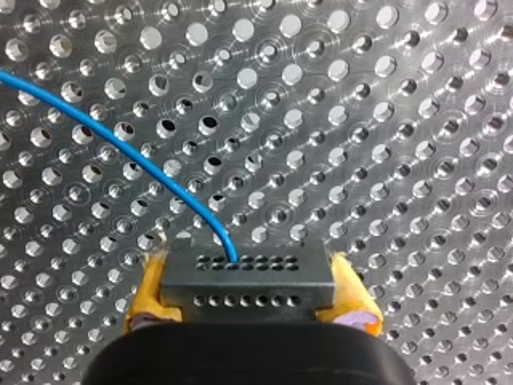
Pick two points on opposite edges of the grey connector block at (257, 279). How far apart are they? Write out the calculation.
Actual size ≈ 4.1 cm
Edges: (162, 279), (332, 279)
Size in the image = 332 - 162 = 170 px
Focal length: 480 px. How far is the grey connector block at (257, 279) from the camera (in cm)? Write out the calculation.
Depth = focal length * actual size / size in the image = 480 * 4.1 / 170 = 11.6 cm
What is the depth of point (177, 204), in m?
0.245
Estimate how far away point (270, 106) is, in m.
0.221
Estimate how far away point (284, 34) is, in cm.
20.7
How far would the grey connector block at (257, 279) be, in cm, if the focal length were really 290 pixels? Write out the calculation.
Depth = focal length * actual size / size in the image = 290 * 4.1 / 170 = 7.0 cm
